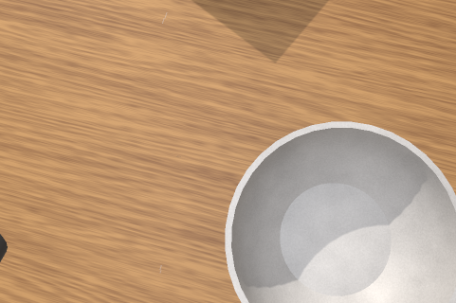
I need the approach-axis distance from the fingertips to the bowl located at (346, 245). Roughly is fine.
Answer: 9 centimeters
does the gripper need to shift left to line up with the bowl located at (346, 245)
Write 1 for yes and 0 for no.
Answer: 0
